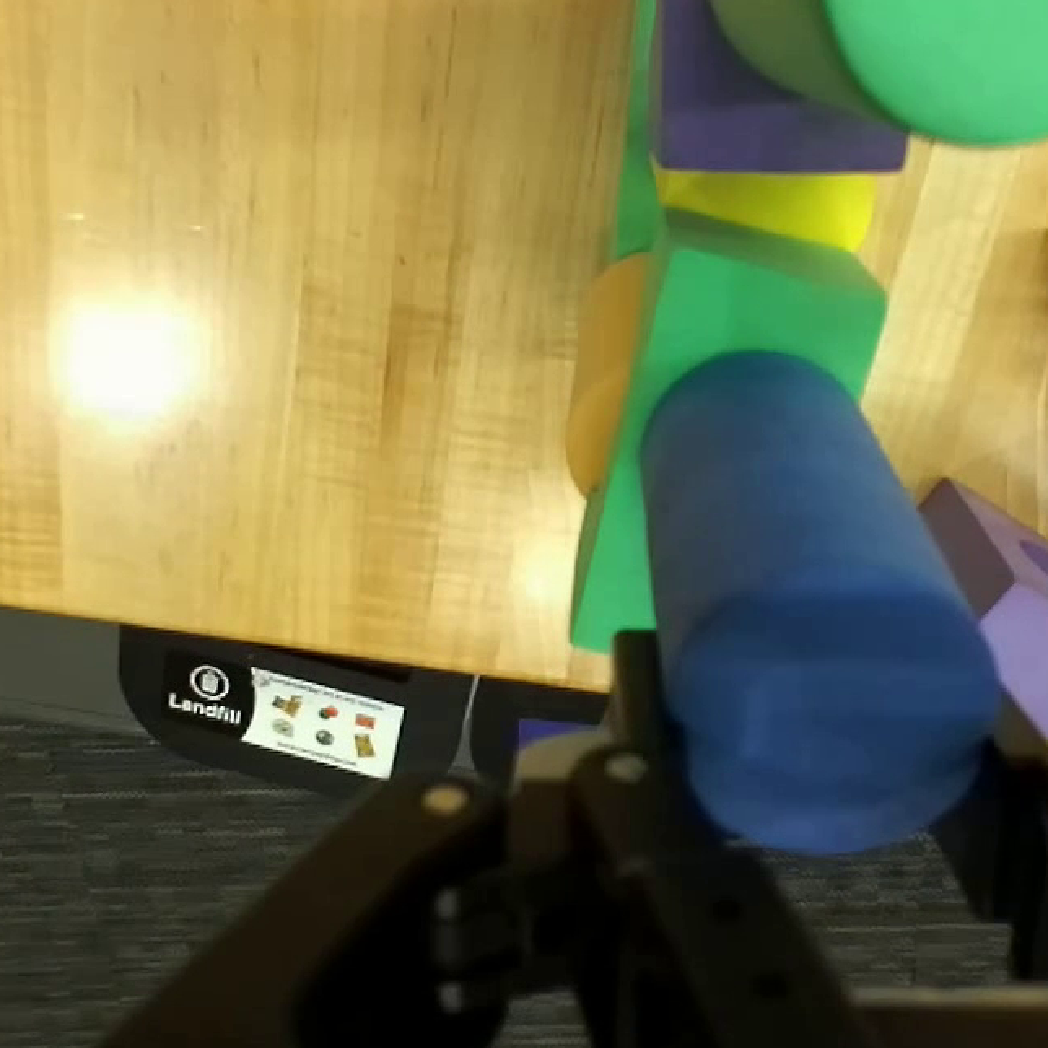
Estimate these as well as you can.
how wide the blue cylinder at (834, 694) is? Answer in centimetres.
3.6 cm.
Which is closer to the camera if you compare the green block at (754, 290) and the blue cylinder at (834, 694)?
The blue cylinder.
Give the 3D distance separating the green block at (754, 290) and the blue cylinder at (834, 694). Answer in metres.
0.081 m.
